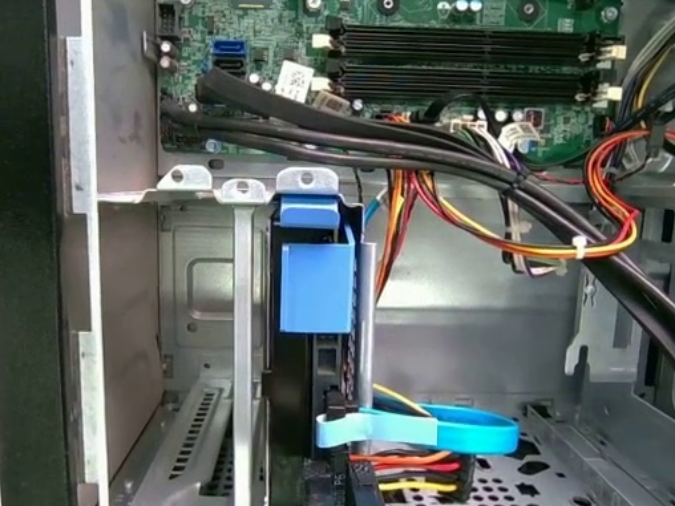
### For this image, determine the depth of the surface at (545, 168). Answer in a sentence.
The range from the camera to the surface at (545, 168) is 29.6 cm.

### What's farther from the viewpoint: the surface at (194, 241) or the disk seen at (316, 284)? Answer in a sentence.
Of the surface at (194, 241) and the disk seen at (316, 284), the one farther from the camera is the surface at (194, 241).

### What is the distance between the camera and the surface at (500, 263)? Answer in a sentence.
The scene depth at the surface at (500, 263) is 32.0 cm.

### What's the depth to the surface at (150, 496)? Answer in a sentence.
The depth of the surface at (150, 496) is 19.1 cm.

